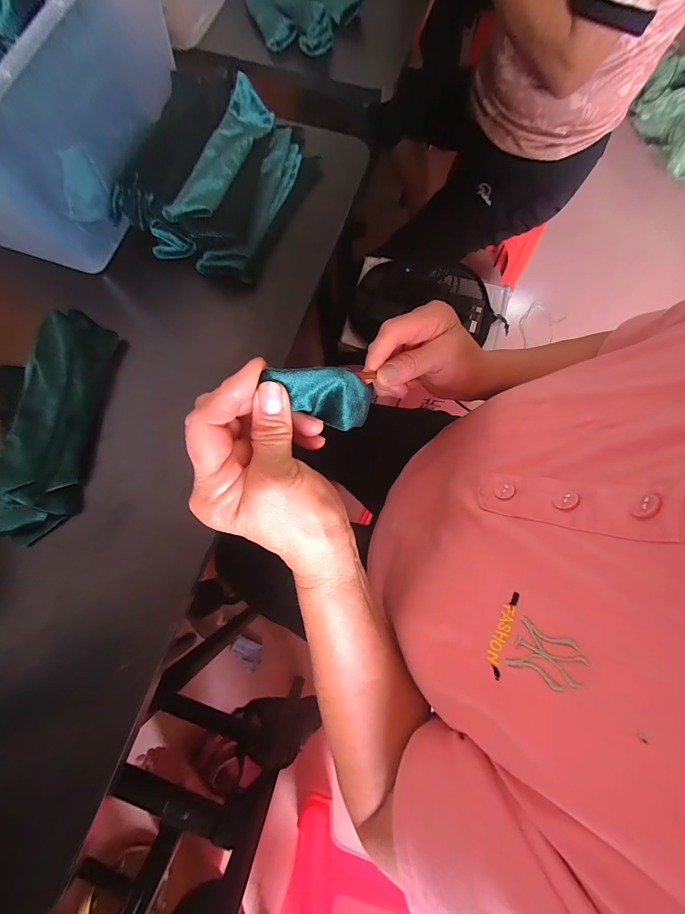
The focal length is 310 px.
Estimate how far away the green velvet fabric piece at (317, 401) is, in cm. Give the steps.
Edge pixels: (263, 370), (367, 414)
Real size ~ 8.1 cm
Size in the image = sqrt((367 - 263)**2 + (414 - 370)**2) = 113 px
Depth = focal length * real size / size in the image = 310 * 8.1 / 113 = 22.2 cm
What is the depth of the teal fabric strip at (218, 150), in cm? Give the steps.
Edge pixels: (247, 78), (169, 222)
Real size ~ 16.8 cm
Size in the image = sqrt((247 - 169)**2 + (222 - 78)**2) = 164 px
Depth = focal length * real size / size in the image = 310 * 16.8 / 164 = 31.8 cm
